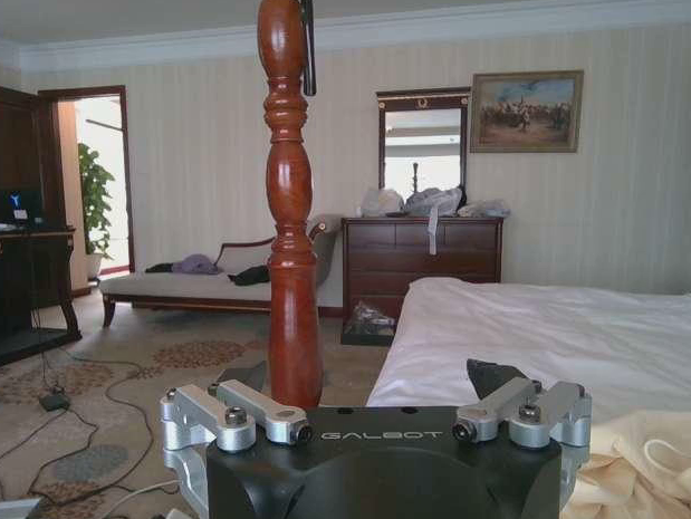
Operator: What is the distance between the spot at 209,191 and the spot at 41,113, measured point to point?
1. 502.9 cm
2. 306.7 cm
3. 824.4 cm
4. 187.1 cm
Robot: 4.
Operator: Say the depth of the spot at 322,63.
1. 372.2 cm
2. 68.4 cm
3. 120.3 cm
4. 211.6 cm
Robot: 1.
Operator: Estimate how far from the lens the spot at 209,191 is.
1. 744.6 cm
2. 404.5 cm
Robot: 2.
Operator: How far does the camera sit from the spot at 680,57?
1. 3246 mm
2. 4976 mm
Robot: 1.
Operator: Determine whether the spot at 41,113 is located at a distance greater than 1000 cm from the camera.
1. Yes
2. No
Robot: 2.
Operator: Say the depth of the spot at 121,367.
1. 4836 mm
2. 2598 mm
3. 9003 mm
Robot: 2.
